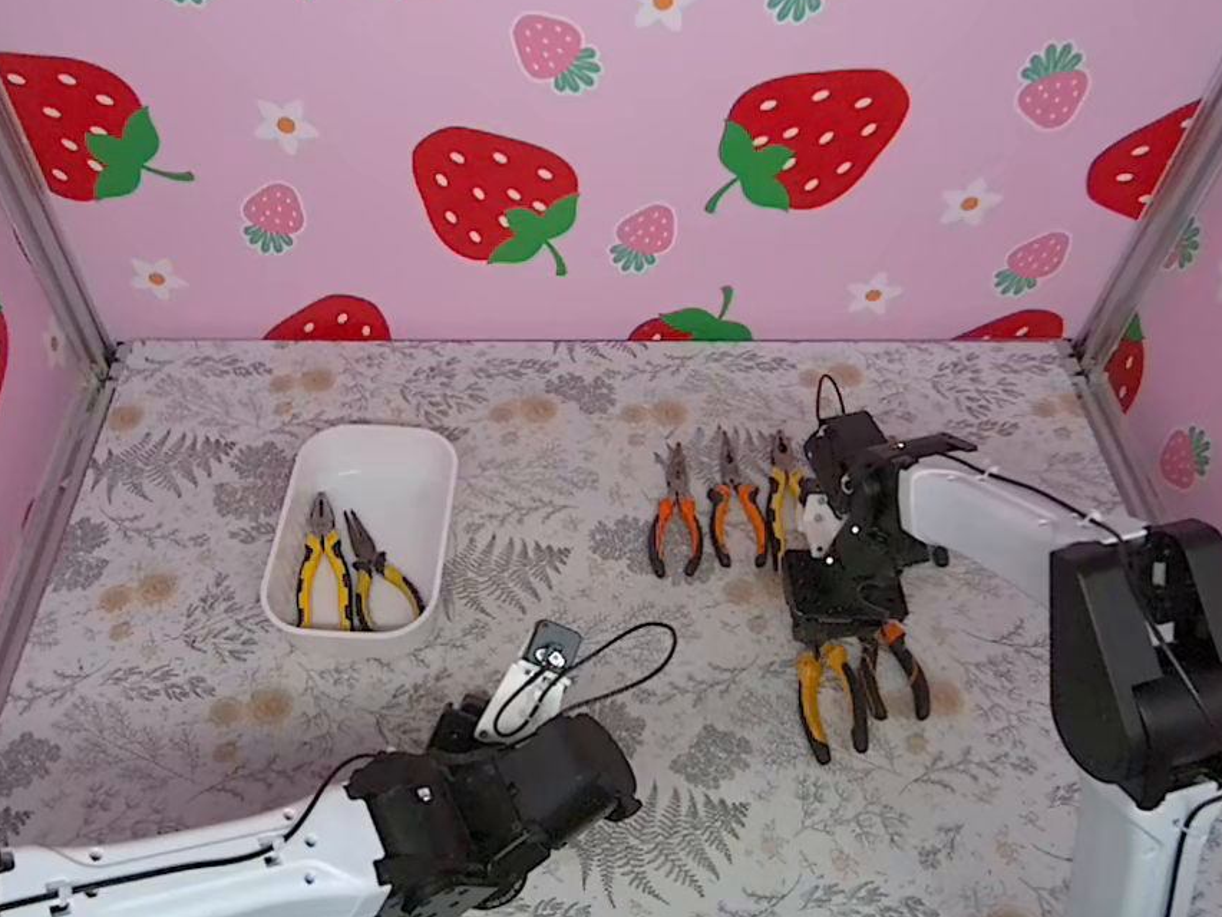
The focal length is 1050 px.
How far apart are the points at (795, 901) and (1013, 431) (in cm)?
59.2
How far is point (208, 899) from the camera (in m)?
0.484
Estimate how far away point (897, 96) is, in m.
1.028
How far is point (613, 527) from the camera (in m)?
1.072
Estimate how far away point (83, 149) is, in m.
1.063
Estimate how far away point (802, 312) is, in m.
1.237
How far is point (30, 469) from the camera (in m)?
1.170
